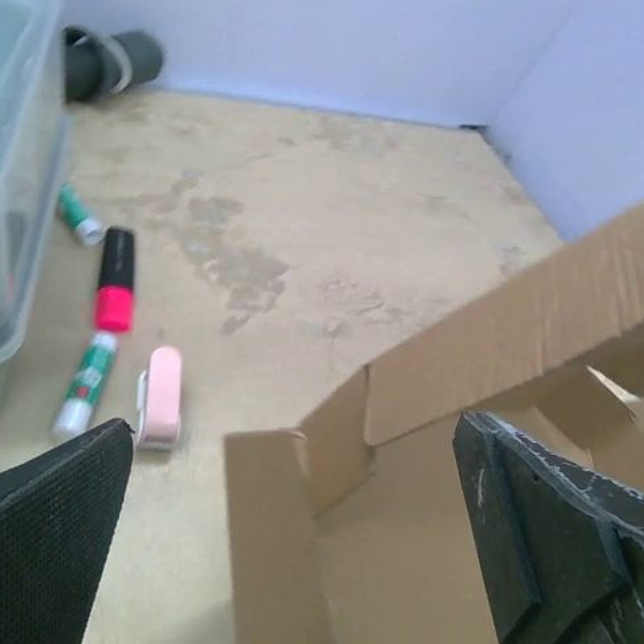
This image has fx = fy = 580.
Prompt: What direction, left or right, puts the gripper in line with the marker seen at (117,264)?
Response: left

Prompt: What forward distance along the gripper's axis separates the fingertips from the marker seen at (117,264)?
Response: 26.6 cm

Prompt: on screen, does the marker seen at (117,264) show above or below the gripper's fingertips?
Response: above

